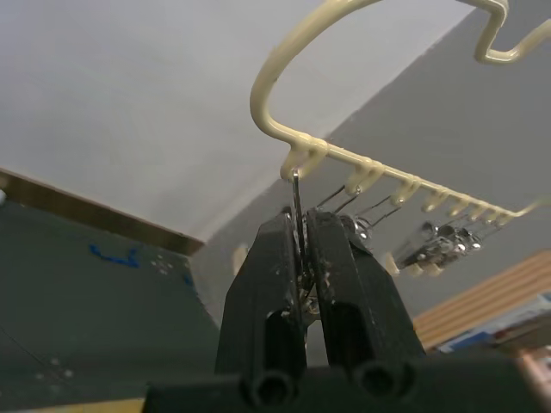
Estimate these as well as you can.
Query: Is the surface at (353, 367) out past 1 inch from the camera?
Result: yes
Query: The surface at (467, 325) and the surface at (502, 392): distance?
Result: 19.1 inches
Query: need distance the surface at (295, 399) to the surface at (493, 314)
Result: 19.5 inches
Query: Need depth of the surface at (467, 325) from the camera.
Result: 17.8 inches
